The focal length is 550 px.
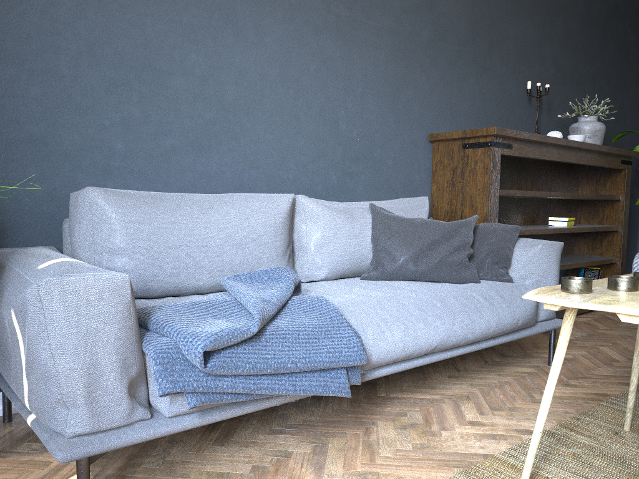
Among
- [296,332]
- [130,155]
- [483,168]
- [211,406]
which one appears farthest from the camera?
[483,168]

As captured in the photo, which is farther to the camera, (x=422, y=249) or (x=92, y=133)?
(x=422, y=249)

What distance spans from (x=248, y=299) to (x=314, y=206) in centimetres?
86

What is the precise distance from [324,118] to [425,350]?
4.52ft

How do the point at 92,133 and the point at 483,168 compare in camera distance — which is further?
the point at 483,168

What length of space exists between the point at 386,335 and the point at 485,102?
7.83ft

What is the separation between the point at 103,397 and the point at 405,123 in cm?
239

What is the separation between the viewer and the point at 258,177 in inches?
100

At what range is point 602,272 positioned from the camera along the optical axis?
4.33 m

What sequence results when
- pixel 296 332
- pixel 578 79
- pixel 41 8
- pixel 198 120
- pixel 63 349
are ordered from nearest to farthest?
pixel 63 349 → pixel 296 332 → pixel 41 8 → pixel 198 120 → pixel 578 79

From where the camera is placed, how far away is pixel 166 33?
222 cm

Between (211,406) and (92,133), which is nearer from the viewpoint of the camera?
(211,406)

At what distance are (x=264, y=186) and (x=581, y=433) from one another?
1.62 meters

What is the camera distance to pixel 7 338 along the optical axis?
1458mm

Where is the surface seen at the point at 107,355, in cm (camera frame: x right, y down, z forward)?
(-48, 24, 125)

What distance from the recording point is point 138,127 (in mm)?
2175

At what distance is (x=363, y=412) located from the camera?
201 centimetres

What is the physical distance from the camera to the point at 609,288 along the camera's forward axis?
141 centimetres

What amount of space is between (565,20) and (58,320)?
432 cm

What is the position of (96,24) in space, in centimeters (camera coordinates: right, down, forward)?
(-83, -83, 205)

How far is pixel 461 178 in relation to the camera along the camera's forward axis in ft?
10.3

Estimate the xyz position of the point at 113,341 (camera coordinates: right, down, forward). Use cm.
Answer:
(-47, 21, 126)

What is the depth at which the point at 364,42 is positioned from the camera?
2908 mm
